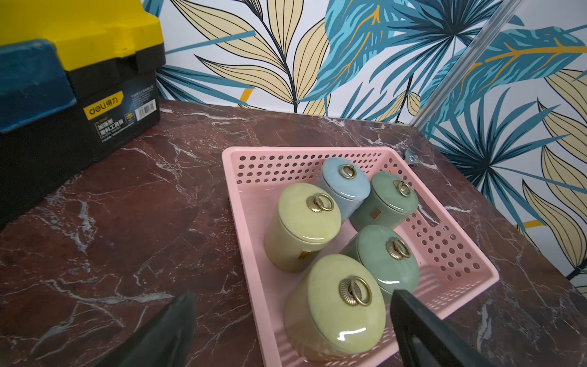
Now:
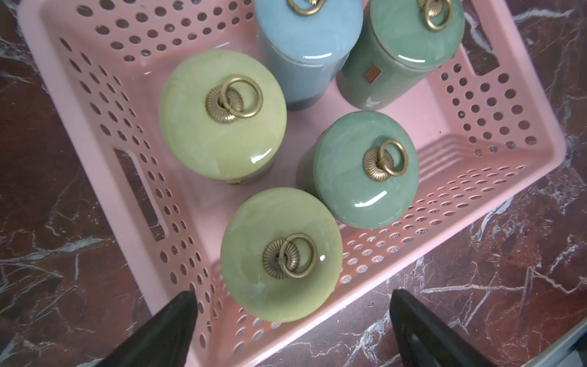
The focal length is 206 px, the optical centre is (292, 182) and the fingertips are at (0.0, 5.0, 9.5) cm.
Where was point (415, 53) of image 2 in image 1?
[398, 205]
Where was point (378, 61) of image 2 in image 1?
[379, 206]
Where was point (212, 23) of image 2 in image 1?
[294, 175]
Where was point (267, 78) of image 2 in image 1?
[333, 198]
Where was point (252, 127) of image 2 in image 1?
[329, 215]
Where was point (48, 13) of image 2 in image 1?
[233, 155]
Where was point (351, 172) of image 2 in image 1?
[380, 251]
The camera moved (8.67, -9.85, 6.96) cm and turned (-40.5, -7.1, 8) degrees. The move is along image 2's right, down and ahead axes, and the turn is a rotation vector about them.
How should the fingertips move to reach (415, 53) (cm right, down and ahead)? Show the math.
Match in image 1: (398, 205)
Lens distortion: small, but non-square pixels can throw off triangulation
Depth ≈ 15.4 cm
Right of the camera ≈ 9.2 cm
Down from the camera ≈ -9.0 cm
From the fingertips = (right, down, depth) − fingertips = (9.2, -9.0, 15.4) − (0.0, 5.0, 9.5) = (9.2, -14.0, 5.9) cm
Would closing now pinch that exact spot? no
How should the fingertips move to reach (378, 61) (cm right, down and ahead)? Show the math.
Match in image 1: (379, 206)
Lens distortion: small
Without the rotation = (379, 206) rotated by (40.5, 7.1, -8) degrees = (428, 19)
Parallax in x = 428 − 378 = 50 px
Pixels from centre = 428 − 292 = 136 px
Depth = (focal length × move right − pixels from centre × move ahead) / parallax = (206 × 8.67 − 136 × 6.96) / 50 = (1786.02 − 946.56) / 50 = 839.46 / 50 = 16.8 cm
Right of the camera ≈ 7.0 cm
Down from the camera ≈ -9.2 cm
From the fingertips = (right, down, depth) − fingertips = (7.0, -9.2, 16.8) − (0.0, 5.0, 9.5) = (7.0, -14.2, 7.3) cm
Would closing now pinch that exact spot? no
